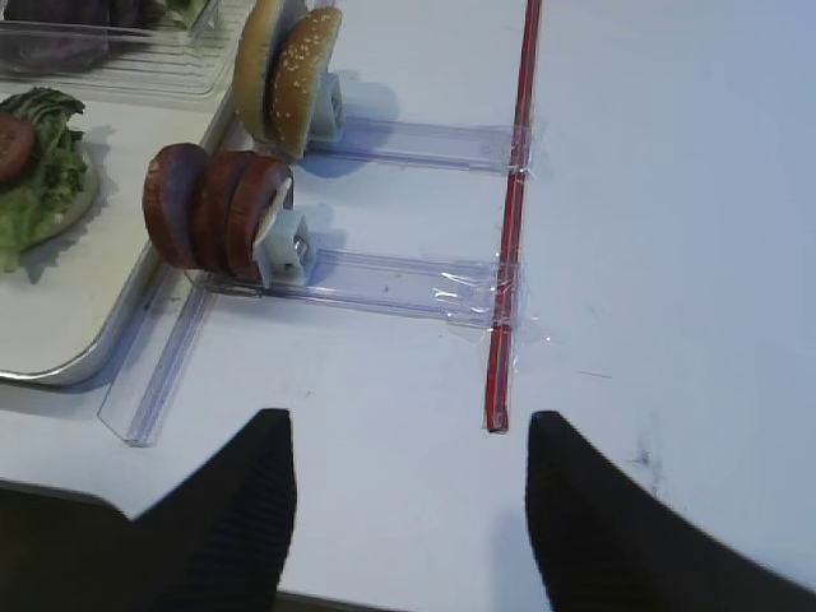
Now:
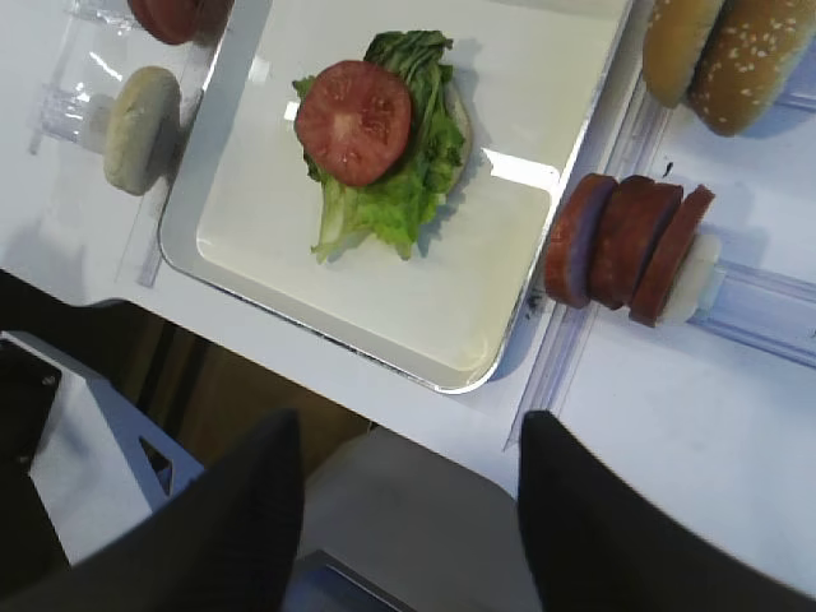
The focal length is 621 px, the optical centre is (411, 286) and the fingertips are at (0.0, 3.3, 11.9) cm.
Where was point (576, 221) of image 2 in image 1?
[171, 158]
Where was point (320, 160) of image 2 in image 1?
out of view
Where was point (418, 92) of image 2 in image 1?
[44, 131]
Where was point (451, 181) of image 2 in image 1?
[72, 208]
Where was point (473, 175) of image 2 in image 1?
[98, 213]
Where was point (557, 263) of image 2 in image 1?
[154, 191]
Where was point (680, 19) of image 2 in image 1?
[250, 40]
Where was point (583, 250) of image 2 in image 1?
[182, 195]
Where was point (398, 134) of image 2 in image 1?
[15, 150]
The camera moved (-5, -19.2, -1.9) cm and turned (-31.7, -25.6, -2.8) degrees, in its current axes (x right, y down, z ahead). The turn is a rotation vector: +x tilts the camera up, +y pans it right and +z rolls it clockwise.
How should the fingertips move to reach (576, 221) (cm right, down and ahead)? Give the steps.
Match in image 1: (171, 158)
Lens distortion: small
Corrected for the turn = (171, 158) rotated by (31.7, 25.6, 2.8) degrees = (456, -282)
Shift in y = -282 - 221 = -503 px
Pixels from centre = -282 - 286 = -568 px
Depth = (focal length * move down - pixels from centre * move ahead) / shift = (621 * (-19.2) - (-568) * (-1.9)) / (-503) = (-11923.2 - 1079.2) / (-503) = -13002.4 / (-503) = 25.8 cm
Right of the camera = (x - centre x) * depth / focal length = (576 - 411) * 25.8 / 621 = 6.9 cm
Down from the camera = (y - centre y) * depth / focal length = (221 - 286) * 25.8 / 621 = -2.7 cm
Offset = (right, down, depth) - fingertips = (6.9, -2.7, 25.8) - (0.0, 3.3, 11.9) = (6.9, -6.0, 13.9) cm
Would closing now pinch that exact spot? no
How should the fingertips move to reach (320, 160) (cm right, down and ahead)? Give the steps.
Match in image 1: out of view, so can't triangulate
Depth: about 35.5 cm
Right of the camera = (x - centre x) * depth / focal length = (320 - 411) * 35.5 / 621 = -5.2 cm
Down from the camera = (y - centre y) * depth / focal length = (160 - 286) * 35.5 / 621 = -7.2 cm
Offset = (right, down, depth) - fingertips = (-5.2, -7.2, 35.5) - (0.0, 3.3, 11.9) = (-5.2, -10.5, 23.6) cm
Would closing now pinch that exact spot? no
